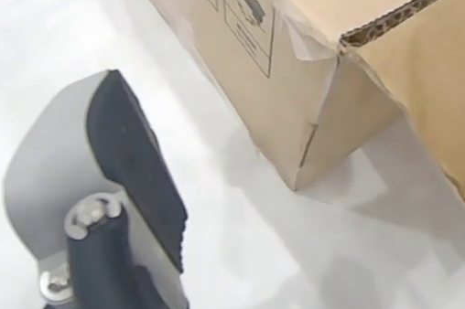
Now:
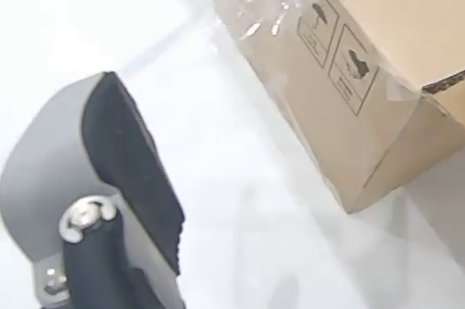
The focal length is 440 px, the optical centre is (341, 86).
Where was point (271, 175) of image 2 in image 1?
[194, 148]
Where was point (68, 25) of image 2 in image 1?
out of view
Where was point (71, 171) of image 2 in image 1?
moved
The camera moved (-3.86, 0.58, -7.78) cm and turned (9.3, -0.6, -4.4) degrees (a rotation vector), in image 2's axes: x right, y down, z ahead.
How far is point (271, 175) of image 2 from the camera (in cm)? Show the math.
In image 1: (194, 148)
Lens distortion: small
Corrected for the turn = (194, 148) rotated by (-9.3, 0.6, 4.4) degrees = (187, 211)
Shift in x = 187 − 271 = -84 px
Pixels from centre = 187 − 341 = -154 px
Depth = (focal length × move right − pixels from centre × move ahead) ÷ shift = (440 × (-3.86) − (-154) × (-7.78)) ÷ (-84) = (-1698.4 − 1198.12) ÷ (-84) = -2896.52 ÷ (-84) = 34.5 cm
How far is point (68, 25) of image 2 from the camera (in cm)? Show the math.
In image 1: out of view, so can't triangulate
Depth ≈ 37.6 cm
